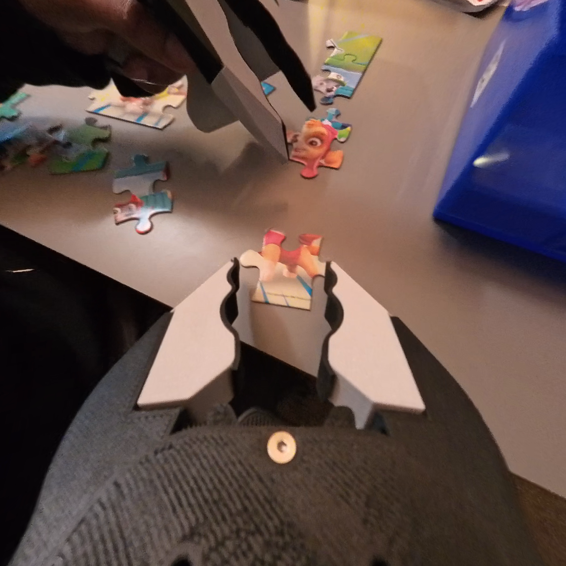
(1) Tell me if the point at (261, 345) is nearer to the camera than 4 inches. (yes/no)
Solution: no
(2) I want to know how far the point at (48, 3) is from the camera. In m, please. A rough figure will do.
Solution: 0.13
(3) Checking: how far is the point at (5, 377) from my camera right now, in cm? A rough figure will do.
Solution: 16
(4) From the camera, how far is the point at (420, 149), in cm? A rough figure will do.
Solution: 21
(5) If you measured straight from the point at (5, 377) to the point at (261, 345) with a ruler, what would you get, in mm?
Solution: 170
